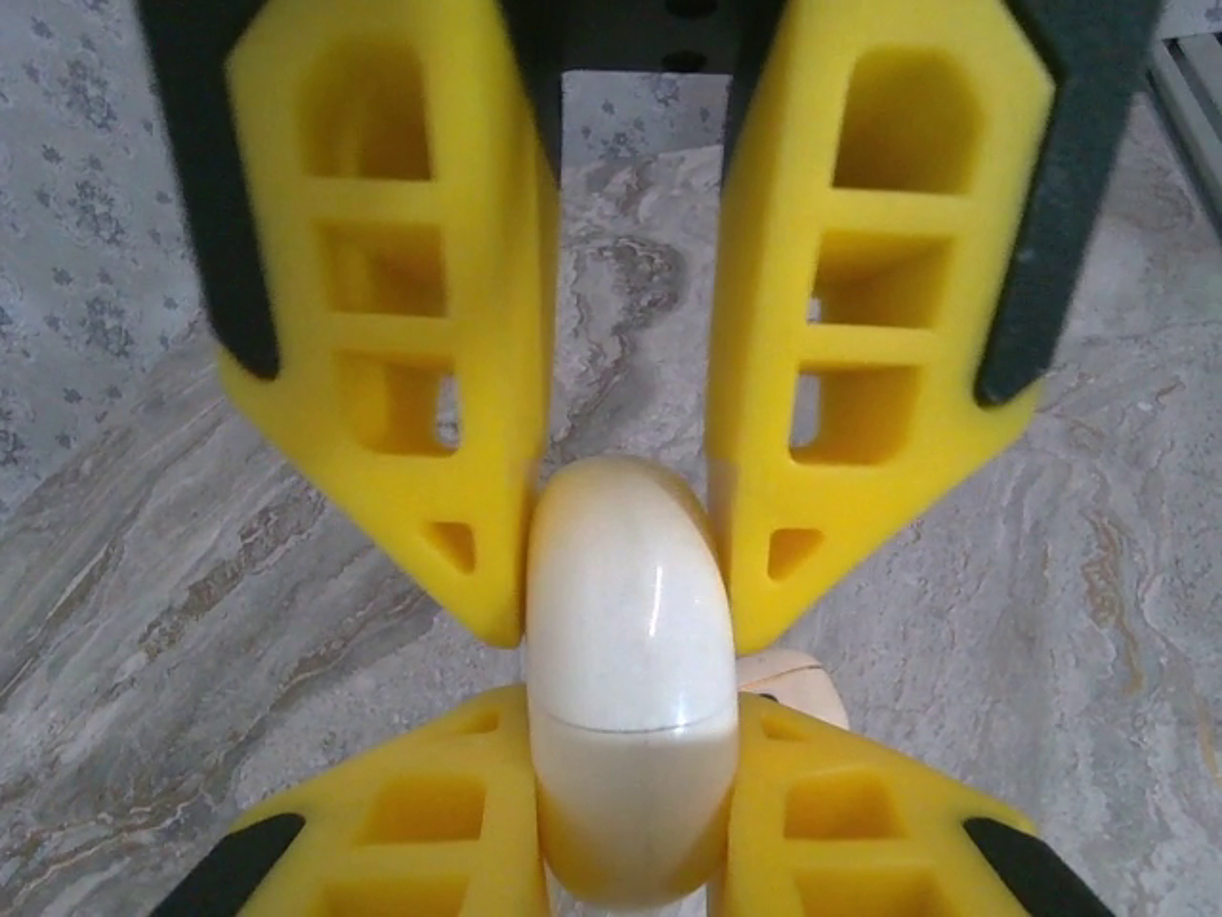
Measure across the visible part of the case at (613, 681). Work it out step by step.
True size ≈ 1.9 cm
Edge pixels: (526, 681), (736, 681)
Apparent size = 736 − 526 = 210 px
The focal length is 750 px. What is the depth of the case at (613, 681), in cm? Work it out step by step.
Distance = focal length × true size ÷ apparent size = 750 × 1.9 ÷ 210 = 6.8 cm
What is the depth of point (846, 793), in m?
0.068
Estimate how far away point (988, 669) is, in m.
0.262
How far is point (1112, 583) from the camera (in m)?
0.272
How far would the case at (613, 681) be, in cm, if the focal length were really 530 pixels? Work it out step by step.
Distance = focal length × true size ÷ apparent size = 530 × 1.9 ÷ 210 = 4.8 cm
